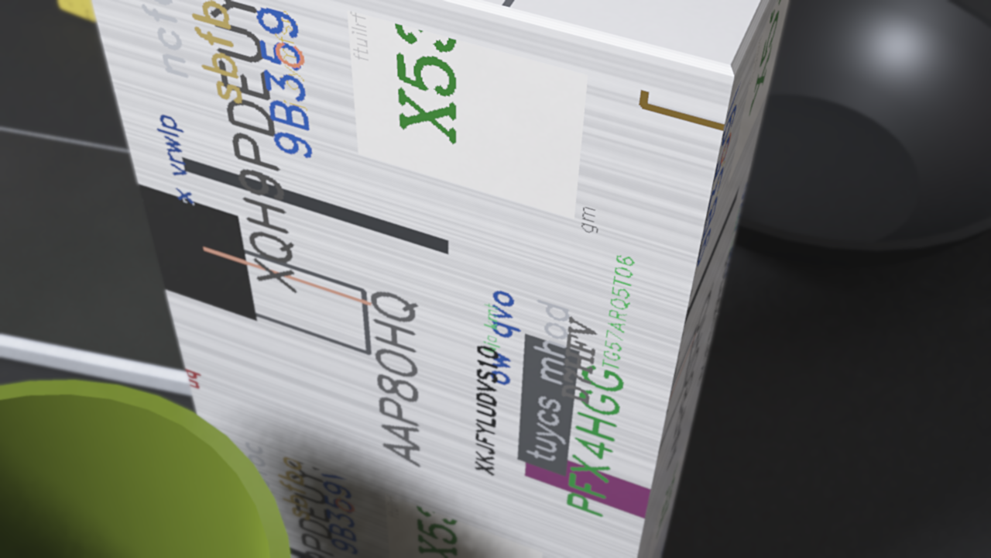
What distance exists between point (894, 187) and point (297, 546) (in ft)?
0.675

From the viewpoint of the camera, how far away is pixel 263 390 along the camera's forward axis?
0.745 feet

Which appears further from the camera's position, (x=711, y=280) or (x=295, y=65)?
(x=711, y=280)

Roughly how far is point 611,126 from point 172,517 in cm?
11.2

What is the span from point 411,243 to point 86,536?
0.090m

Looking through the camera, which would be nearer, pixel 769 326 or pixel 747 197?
pixel 769 326

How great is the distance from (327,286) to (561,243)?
0.045 metres

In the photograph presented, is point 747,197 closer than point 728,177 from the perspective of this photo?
No

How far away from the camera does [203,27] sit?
0.168 meters

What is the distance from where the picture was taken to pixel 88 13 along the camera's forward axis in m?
0.415

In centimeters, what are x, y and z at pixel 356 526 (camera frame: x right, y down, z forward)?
(-2.8, 4.9, 24.9)

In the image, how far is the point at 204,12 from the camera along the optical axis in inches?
6.54

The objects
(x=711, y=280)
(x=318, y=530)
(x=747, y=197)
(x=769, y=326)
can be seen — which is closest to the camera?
(x=711, y=280)

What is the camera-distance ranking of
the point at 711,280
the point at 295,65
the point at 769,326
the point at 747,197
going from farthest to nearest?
the point at 747,197 → the point at 769,326 → the point at 711,280 → the point at 295,65

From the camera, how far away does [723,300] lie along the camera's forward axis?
0.340m

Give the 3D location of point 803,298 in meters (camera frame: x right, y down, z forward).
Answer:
(0.084, 0.005, 0.341)

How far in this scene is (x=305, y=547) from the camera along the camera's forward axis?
0.868 feet

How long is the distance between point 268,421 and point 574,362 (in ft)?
0.243

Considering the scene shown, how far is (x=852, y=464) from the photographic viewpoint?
0.304 metres

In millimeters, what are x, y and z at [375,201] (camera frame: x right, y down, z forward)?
(-17, -11, 179)

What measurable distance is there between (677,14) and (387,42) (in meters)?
0.036

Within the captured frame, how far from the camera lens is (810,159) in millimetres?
374

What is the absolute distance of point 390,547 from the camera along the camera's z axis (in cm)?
25.0
